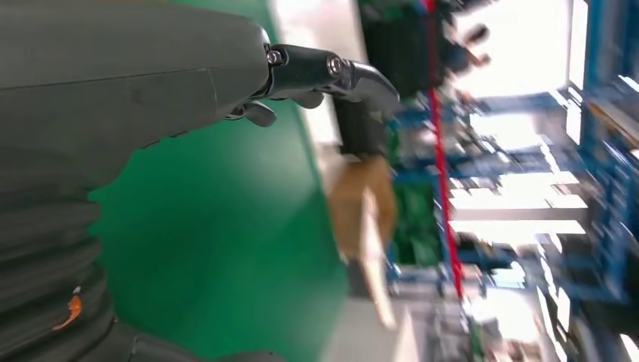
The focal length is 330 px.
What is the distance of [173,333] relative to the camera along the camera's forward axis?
415 mm

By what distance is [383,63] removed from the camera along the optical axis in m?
2.086
